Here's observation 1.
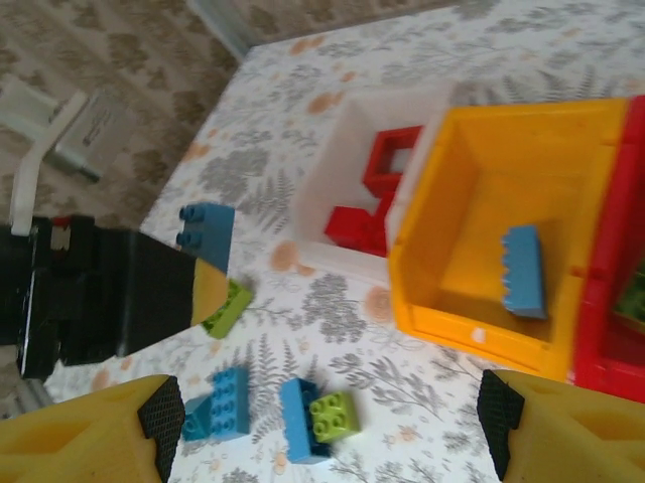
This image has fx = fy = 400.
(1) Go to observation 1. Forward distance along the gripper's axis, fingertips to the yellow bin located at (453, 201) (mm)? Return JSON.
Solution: {"result_mm": 241}
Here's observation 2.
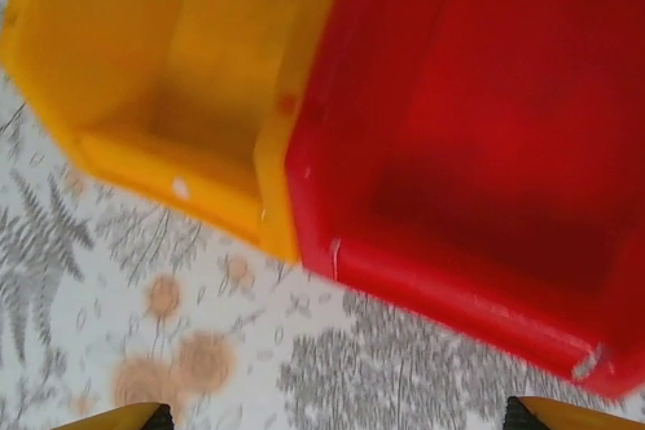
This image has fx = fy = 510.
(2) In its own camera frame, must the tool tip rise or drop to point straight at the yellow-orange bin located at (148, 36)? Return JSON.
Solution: {"result": "up"}
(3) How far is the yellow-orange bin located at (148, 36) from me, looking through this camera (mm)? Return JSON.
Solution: {"result_mm": 229}
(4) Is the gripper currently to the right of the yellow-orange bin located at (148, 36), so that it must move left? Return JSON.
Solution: {"result": true}
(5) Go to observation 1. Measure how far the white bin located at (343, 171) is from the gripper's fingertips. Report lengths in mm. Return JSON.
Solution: {"result_mm": 332}
